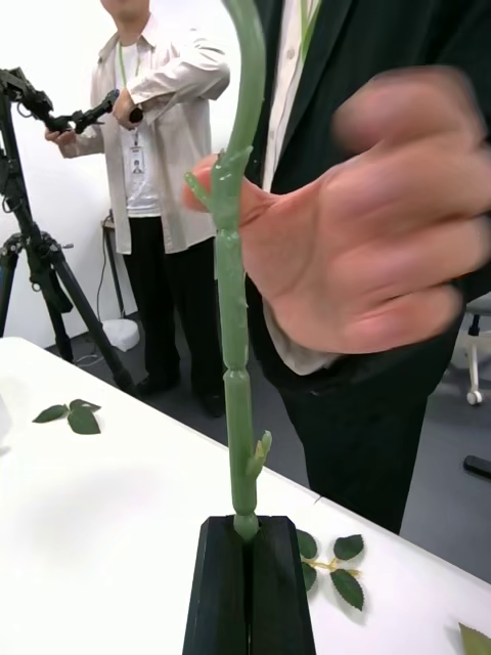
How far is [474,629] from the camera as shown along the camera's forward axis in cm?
36.7

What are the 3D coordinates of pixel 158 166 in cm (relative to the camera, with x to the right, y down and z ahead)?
(-26.6, -52.5, 129.4)

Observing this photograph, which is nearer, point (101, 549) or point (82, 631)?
point (82, 631)

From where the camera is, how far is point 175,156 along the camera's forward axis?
1.280 meters

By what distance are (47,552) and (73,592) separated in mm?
67

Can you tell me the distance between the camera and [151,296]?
1.619 metres

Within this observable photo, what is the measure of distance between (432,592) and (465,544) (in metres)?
0.949

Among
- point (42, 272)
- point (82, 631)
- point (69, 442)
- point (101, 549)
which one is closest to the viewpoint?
point (82, 631)

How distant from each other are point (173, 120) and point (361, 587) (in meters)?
1.271

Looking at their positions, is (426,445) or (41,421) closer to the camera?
(41,421)

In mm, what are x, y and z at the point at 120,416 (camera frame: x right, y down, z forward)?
(-207, 150, 693)

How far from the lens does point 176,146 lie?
49.87 inches

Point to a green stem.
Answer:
[237, 338]

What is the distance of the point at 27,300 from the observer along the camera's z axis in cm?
222.7

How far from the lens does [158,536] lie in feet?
1.565

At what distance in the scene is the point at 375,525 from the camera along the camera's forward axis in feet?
1.553

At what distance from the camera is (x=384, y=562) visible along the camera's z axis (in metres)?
0.432

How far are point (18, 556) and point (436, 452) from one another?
1.414 meters
